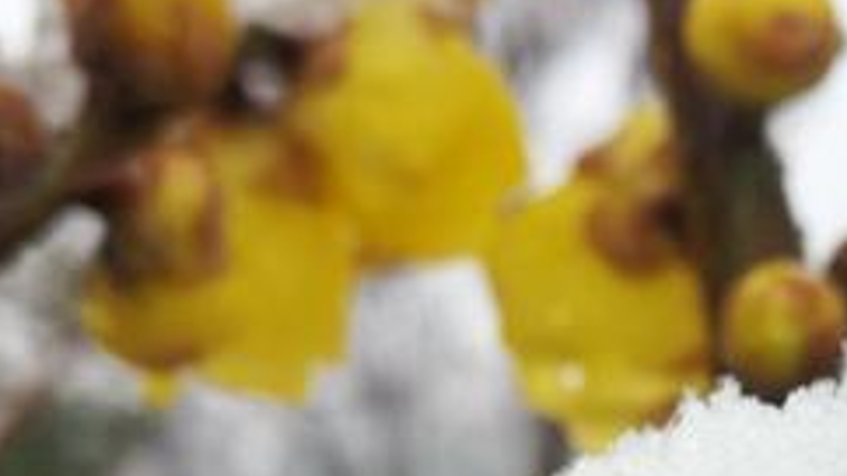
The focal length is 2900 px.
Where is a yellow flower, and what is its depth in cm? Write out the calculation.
Pixel: (603, 292)
Edges: (596, 446), (638, 113)
Apparent span = √((638 − 596)² + (446 − 113)²) = 336 px
Real span ≈ 1.9 cm
Depth = focal length × real span ÷ apparent span = 2900 × 1.9 ÷ 336 = 16.4 cm
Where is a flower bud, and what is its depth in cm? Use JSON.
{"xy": [411, 127], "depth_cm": 17.8}
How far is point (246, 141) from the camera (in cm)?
18.0
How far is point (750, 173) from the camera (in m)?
0.15
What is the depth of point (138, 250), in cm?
16.0
